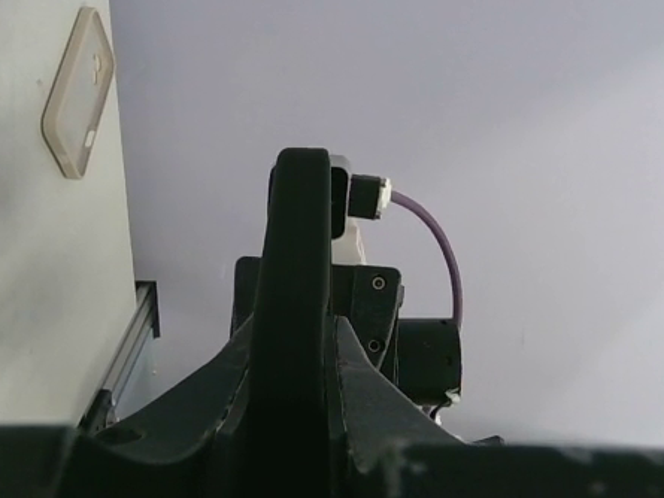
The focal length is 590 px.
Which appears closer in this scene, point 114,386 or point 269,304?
point 269,304

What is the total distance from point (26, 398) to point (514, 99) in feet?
2.003

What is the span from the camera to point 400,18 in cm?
66.3

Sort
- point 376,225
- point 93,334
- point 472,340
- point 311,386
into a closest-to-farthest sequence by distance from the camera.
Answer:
point 311,386
point 93,334
point 376,225
point 472,340

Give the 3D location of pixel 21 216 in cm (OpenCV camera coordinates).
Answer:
(-23.0, -2.4, 42.9)

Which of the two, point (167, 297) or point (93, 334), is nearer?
point (93, 334)

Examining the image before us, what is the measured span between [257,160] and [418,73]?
0.219m

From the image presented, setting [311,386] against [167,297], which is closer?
[311,386]

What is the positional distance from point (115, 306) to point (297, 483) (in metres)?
0.628

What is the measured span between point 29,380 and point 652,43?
0.751 meters

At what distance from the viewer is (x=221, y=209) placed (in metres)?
0.758

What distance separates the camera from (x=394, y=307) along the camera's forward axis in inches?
11.22

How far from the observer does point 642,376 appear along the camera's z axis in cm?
90.9

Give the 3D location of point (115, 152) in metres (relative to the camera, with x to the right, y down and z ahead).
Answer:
(-0.238, -0.106, 0.641)

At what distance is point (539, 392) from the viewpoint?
0.917 m

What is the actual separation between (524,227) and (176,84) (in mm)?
482

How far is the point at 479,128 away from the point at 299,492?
0.693 metres

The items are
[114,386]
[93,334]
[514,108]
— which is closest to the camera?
[93,334]

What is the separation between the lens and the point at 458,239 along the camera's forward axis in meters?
0.796

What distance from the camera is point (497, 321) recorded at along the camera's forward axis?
858mm

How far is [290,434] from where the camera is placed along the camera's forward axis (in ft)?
0.286

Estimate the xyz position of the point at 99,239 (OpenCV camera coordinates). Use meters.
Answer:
(-0.242, -0.010, 0.603)

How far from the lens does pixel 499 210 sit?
782 mm
